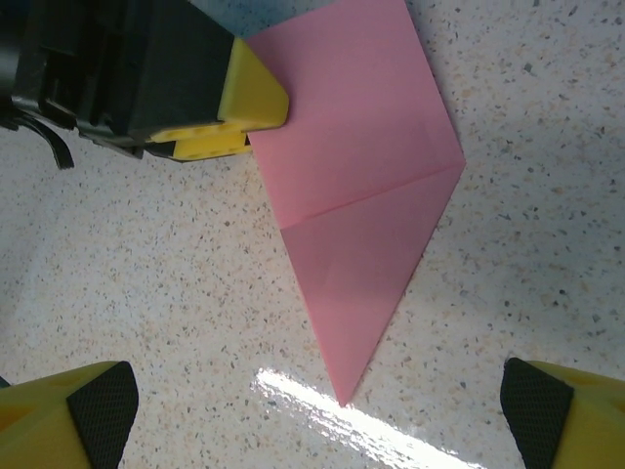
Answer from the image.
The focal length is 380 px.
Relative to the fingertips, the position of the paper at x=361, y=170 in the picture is higher.
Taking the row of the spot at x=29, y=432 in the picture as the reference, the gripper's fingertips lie above it.
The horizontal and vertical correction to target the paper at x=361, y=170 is 0.022 m right and 0.018 m up.
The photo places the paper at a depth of 0.193 m.
